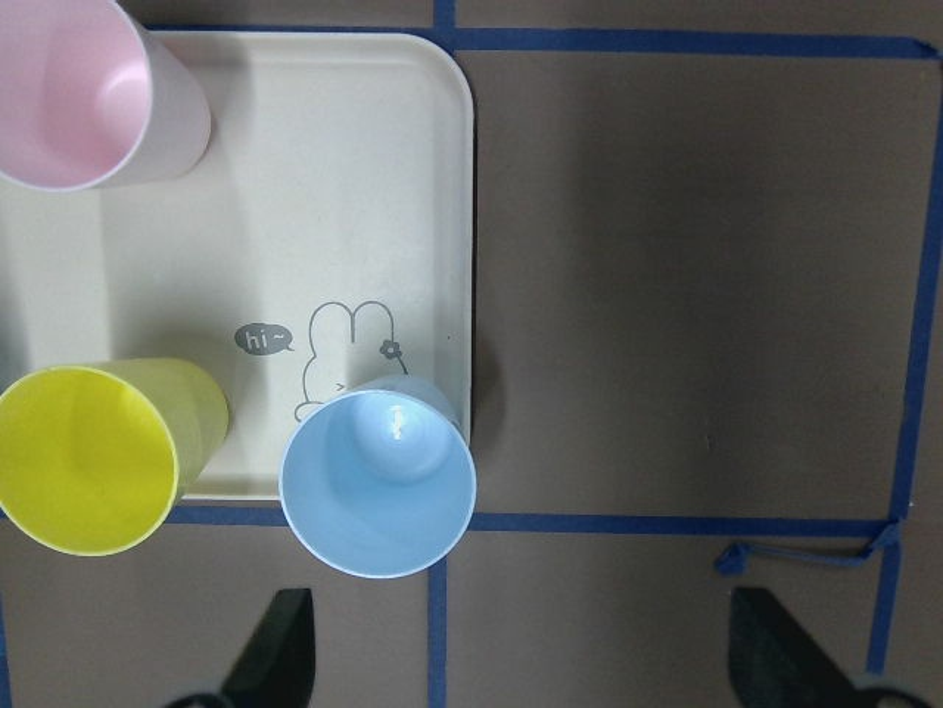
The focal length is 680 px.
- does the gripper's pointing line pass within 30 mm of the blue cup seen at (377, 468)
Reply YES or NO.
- NO
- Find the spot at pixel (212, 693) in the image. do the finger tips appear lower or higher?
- higher
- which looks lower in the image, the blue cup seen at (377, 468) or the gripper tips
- the gripper tips
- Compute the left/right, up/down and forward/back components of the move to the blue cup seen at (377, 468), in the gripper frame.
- 63 mm to the left / 20 mm down / 186 mm forward
